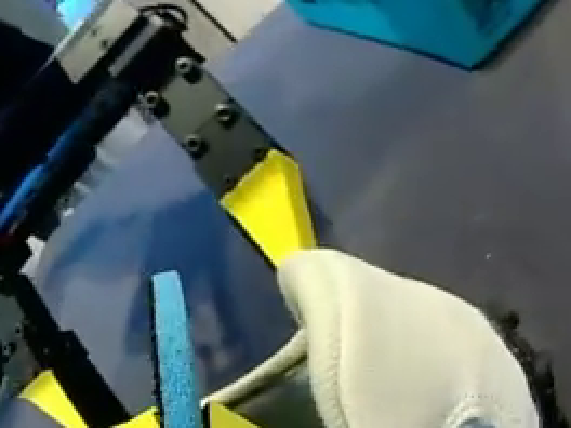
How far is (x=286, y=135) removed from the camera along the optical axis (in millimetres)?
415

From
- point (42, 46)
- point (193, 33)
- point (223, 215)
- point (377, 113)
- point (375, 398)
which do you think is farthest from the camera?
point (193, 33)

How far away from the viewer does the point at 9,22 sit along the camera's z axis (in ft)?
0.377

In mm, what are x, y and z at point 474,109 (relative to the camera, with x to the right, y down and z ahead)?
(121, -65, 265)

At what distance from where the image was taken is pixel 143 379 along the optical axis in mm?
313

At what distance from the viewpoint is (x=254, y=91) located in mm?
552

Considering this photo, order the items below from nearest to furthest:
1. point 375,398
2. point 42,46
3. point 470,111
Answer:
point 375,398, point 42,46, point 470,111

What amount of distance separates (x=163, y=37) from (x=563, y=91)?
8.66 inches

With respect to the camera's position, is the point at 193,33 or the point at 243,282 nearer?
the point at 243,282

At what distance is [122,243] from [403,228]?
39.1 centimetres

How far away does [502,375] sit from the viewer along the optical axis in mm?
81

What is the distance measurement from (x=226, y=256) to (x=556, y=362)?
256 millimetres

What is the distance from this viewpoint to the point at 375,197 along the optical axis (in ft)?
0.915

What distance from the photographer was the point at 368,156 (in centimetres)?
31.0

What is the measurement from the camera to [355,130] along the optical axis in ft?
1.118

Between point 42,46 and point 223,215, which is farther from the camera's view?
point 223,215

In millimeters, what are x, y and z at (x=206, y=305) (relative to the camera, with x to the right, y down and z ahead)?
(-57, 67, 324)

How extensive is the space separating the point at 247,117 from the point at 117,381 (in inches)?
11.64

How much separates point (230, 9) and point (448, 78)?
65.64 inches

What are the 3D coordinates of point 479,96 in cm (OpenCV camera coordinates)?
(12.7, -7.5, 26.9)

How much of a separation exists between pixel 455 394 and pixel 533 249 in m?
0.136

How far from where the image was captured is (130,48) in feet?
0.405

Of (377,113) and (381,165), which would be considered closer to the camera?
(381,165)
